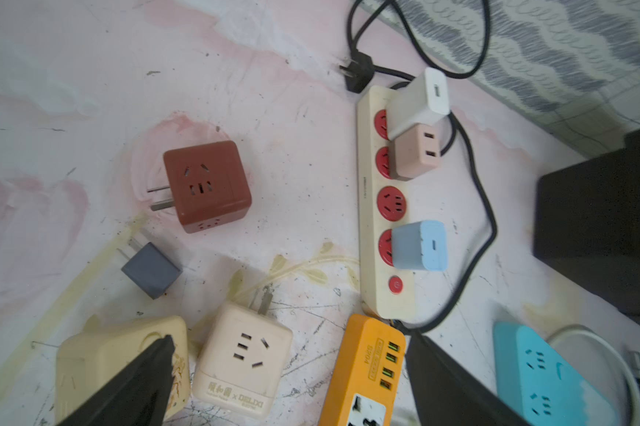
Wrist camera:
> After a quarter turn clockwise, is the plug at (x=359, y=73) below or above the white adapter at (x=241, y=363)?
below
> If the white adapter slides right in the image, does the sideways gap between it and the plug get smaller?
yes
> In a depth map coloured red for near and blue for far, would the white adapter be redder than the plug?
yes
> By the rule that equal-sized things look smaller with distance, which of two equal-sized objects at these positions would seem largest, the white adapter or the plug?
the white adapter
